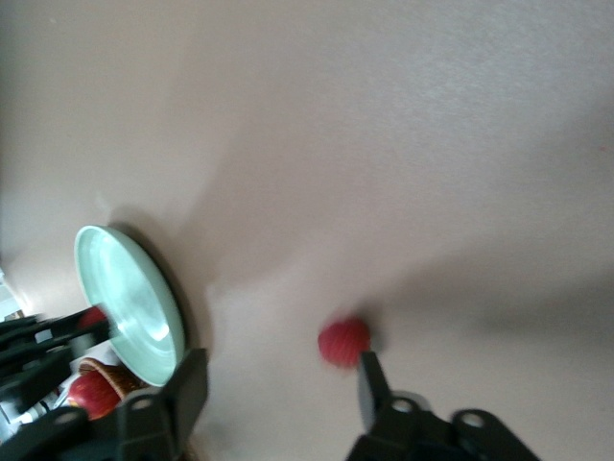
- As seen in this image, should the gripper go up or down to move away from the apple at pixel 90,391?
- up
- In the camera view, which horizontal direction from the gripper is the apple at pixel 90,391 in?
- left
- If the apple at pixel 90,391 had to go to where the plate at pixel 120,278 is, what would the move be in the camera's left/right, up/down and forward/back directions? [centimetres] Round it.
- right by 7 cm; up by 16 cm; back by 6 cm
